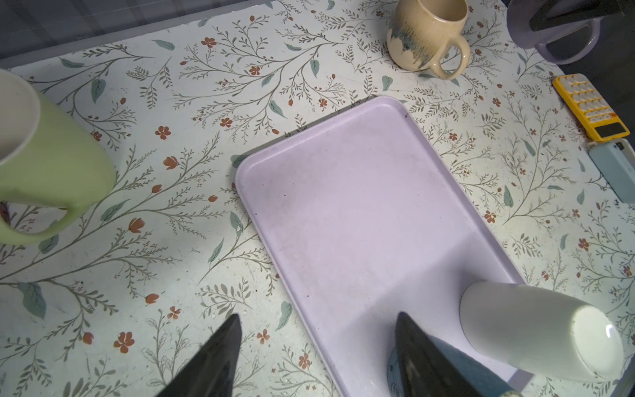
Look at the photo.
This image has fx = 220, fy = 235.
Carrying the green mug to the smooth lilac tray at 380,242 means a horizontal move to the right in the frame.
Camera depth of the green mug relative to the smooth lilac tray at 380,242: closer.
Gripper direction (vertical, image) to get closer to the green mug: up.
